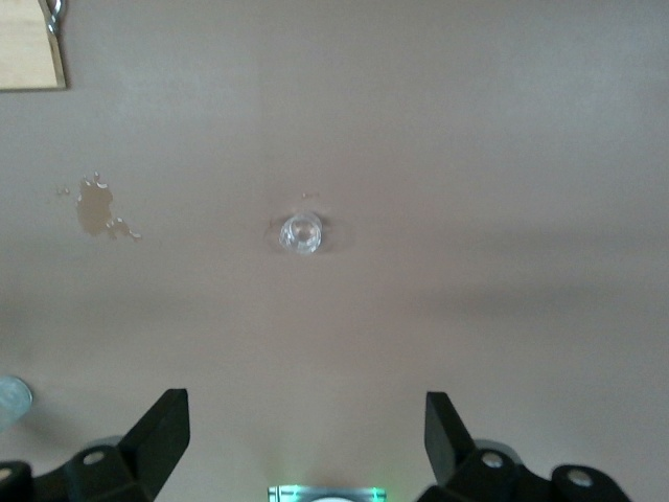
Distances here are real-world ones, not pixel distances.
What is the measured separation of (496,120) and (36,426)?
840 millimetres

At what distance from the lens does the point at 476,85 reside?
500 mm

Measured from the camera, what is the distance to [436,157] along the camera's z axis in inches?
20.65

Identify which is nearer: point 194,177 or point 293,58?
point 293,58

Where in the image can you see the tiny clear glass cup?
(301, 233)

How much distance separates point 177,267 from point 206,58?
11.06 inches

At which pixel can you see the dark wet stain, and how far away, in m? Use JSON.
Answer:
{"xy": [100, 208], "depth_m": 0.555}

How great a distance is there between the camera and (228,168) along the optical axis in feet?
1.757

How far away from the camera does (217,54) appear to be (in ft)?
1.635

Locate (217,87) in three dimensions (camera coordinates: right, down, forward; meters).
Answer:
(-0.151, -0.209, 0.508)

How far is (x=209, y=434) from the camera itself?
0.651 meters

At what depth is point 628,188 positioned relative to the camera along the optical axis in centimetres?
52.9

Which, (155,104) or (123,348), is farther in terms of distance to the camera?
(123,348)

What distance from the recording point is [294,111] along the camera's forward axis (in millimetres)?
513

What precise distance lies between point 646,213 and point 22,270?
87.7 centimetres

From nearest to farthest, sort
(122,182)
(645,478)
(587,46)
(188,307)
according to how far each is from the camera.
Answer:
(587,46) → (122,182) → (188,307) → (645,478)

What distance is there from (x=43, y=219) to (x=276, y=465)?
1.695 ft

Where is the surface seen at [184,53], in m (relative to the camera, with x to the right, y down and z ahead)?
(-0.190, -0.247, 0.499)

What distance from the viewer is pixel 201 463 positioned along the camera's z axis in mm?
667
